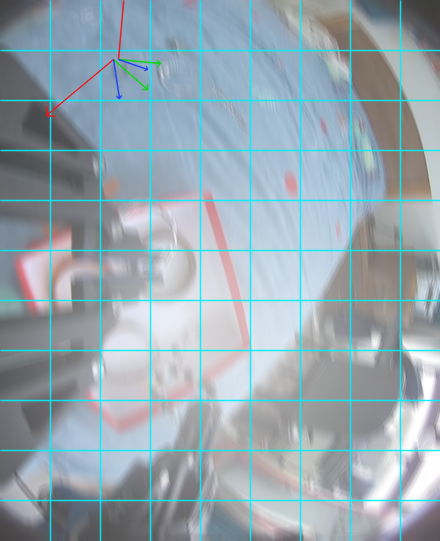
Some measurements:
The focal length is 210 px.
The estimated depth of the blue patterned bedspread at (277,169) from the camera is 33.8 cm.
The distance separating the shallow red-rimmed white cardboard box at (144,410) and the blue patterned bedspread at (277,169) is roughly 42.5 cm.
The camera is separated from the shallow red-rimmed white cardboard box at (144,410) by 19.0 cm.
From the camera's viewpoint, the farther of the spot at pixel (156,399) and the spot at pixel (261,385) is the spot at pixel (261,385).
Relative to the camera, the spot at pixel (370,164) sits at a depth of 79.8 cm.
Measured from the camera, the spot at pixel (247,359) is 32.0 cm away.
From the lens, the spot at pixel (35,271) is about 14.4 cm away.
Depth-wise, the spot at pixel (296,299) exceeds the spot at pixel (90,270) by 21.8 cm.
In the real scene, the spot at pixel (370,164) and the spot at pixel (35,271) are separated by 136.5 cm, point to point.
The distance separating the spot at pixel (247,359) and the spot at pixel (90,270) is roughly 27.2 cm.
